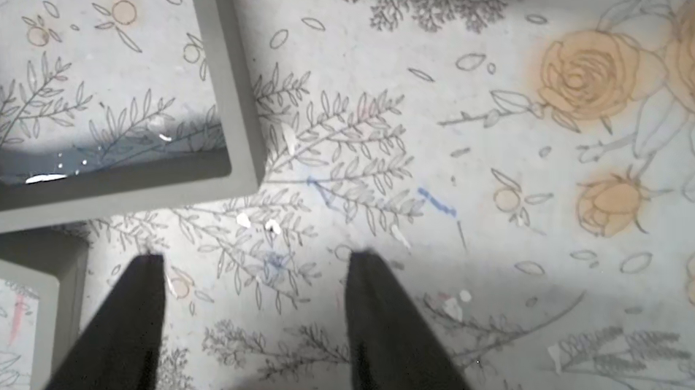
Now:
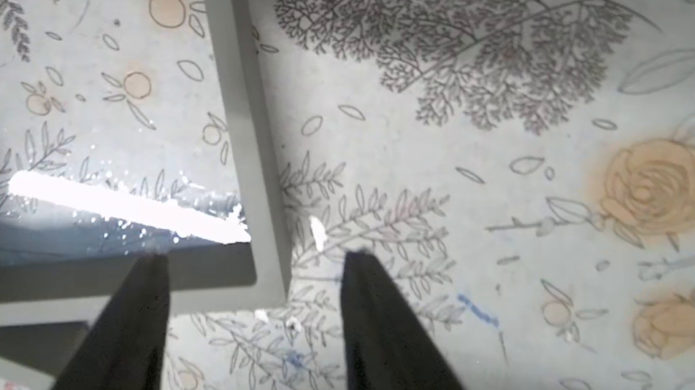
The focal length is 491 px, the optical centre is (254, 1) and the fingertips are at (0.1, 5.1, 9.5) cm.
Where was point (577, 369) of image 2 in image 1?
[530, 252]
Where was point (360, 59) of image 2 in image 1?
out of view
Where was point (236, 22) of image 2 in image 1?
out of view
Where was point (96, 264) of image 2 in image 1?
[93, 175]
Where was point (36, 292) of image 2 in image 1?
[40, 200]
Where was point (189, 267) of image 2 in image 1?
[172, 170]
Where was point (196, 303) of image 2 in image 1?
[179, 197]
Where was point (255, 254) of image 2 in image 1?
[230, 151]
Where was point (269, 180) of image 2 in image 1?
[242, 91]
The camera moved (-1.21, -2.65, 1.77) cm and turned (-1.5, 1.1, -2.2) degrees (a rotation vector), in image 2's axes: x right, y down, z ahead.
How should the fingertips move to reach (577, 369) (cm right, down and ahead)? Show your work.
Same point in image 1: (530, 252)
Lens distortion: small
With the camera's turn undone = (530, 252) rotated by (1.5, -1.1, 2.2) degrees = (505, 243)
Disparity in y = 243 - 369 = -126 px
Pixels from centre = 243 - 1 = 242 px
Depth = (focal length * move down - pixels from centre * move ahead) / disparity = (491 * (-2.65) - 242 * 1.77) / (-126) = (-1301.15 - 428.34) / (-126) = -1729.49 / (-126) = 13.7 cm
Right of the camera: about 9.1 cm
Down from the camera: about 9.6 cm
From the fingertips = (right, down, depth) - fingertips = (9.1, 9.6, 13.7) - (0.1, 5.1, 9.5) = (9.0, 4.5, 4.2) cm
Between the fingers? no
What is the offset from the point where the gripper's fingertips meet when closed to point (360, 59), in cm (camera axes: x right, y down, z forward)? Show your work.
Same point in image 1: out of view, so can't triangulate
Depth: about 13.8 cm
Right of the camera = (x - centre x) * depth / focal length = (360 - 254) * 13.8 / 491 = 3.0 cm
Down from the camera = (y - centre y) * depth / focal length = (59 - 1) * 13.8 / 491 = 1.6 cm
From the fingertips = (right, down, depth) - fingertips = (3.0, 1.6, 13.8) - (0.1, 5.1, 9.5) = (2.9, -3.5, 4.3) cm
Between the fingers? no
